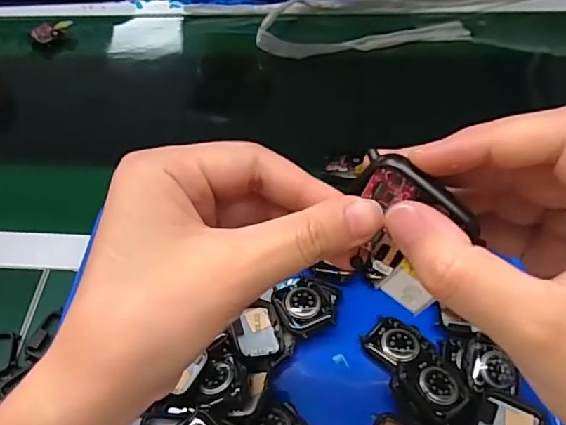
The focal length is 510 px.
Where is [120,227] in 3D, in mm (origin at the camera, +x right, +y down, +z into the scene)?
(-52, 6, 157)

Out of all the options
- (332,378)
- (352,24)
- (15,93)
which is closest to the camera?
(332,378)

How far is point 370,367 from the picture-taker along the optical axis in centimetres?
34.5

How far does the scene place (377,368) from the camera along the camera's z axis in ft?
1.129

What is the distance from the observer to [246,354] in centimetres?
32.9

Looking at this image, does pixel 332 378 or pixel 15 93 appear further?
pixel 15 93

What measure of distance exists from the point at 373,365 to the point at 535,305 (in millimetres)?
212

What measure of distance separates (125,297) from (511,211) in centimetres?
14.2

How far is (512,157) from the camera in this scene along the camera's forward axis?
0.159 m

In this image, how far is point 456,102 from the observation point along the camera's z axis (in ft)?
6.758

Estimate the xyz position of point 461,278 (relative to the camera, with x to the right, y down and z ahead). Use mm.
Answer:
(50, 20, 150)

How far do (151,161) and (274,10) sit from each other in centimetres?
56.9

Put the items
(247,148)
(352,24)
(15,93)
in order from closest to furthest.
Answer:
1. (247,148)
2. (352,24)
3. (15,93)

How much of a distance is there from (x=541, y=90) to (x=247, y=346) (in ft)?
5.879

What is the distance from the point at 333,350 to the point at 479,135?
225 millimetres

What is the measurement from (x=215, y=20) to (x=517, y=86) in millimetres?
1647

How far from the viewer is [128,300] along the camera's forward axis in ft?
0.478

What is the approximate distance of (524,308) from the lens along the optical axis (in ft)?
0.491

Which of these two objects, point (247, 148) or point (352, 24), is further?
point (352, 24)

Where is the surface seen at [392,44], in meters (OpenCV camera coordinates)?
(0.127, -0.198, 0.660)

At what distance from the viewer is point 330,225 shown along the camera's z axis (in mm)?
167

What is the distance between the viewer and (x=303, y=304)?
0.350 meters
